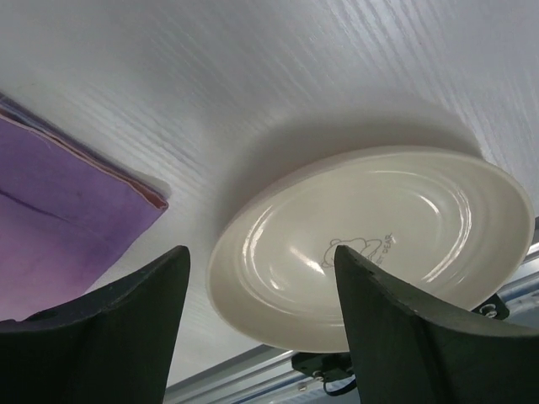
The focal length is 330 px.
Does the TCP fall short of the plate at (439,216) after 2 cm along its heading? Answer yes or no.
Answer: Yes.
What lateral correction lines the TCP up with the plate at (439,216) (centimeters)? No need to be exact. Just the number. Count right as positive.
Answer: +11
